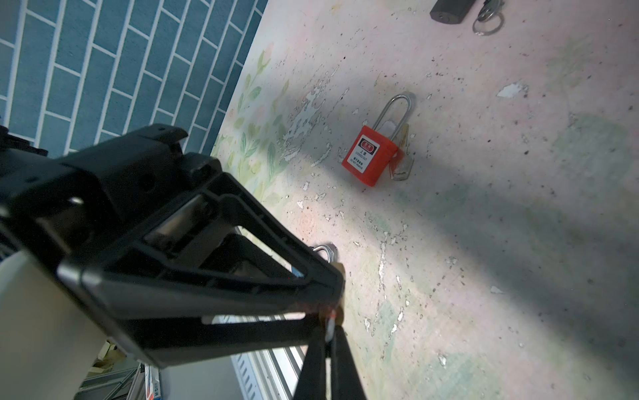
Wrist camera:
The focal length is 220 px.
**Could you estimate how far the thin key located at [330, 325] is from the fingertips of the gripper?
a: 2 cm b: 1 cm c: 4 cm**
b

